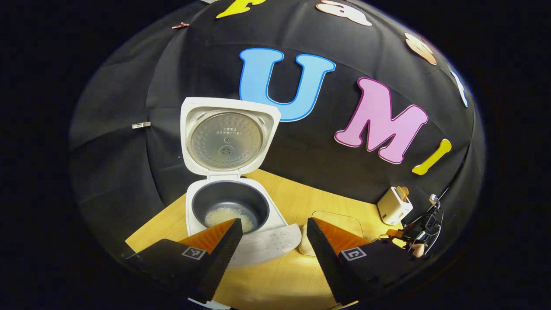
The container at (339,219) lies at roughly 460 millimeters from the camera.
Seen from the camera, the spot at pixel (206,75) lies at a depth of 456 millimeters.
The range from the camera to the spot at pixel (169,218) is 318 millimeters.
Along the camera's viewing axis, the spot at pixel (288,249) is 202 millimeters out.
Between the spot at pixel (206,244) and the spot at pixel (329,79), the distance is 516 millimeters.
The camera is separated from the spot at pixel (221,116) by 284 millimeters.
